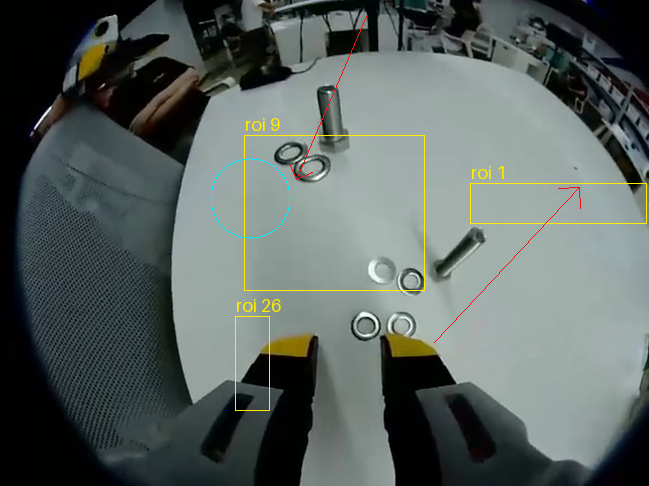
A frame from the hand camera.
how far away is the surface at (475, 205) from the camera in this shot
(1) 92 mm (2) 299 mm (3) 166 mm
3
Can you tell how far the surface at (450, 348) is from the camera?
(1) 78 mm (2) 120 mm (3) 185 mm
2
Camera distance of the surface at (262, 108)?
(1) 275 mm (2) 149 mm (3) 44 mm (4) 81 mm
1
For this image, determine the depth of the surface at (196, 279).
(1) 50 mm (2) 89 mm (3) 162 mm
3
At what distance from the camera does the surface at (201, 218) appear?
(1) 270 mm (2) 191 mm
2
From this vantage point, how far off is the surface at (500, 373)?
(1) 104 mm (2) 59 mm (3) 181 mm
1
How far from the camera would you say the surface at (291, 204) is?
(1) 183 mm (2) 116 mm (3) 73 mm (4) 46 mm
1
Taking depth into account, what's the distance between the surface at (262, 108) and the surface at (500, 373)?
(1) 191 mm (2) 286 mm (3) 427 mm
3
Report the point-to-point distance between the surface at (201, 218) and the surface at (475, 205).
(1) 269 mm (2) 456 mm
1
